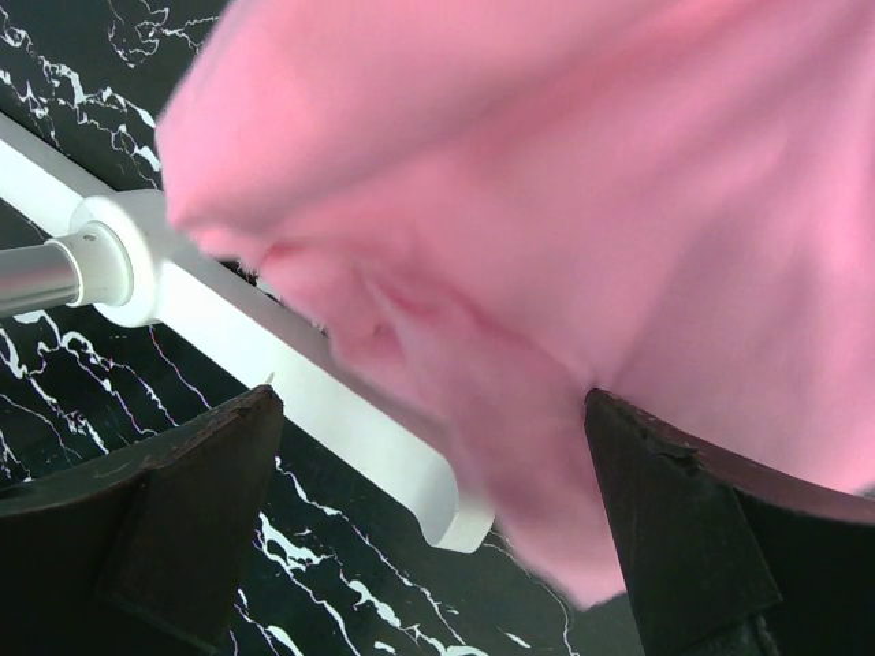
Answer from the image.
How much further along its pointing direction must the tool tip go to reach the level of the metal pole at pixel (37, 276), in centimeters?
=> 5.6cm.
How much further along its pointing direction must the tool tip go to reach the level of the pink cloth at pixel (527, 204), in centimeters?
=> 2.9cm.
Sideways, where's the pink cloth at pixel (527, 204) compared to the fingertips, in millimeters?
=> Right: 24mm.
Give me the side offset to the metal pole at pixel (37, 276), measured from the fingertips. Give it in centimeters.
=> Left: 14.4cm.
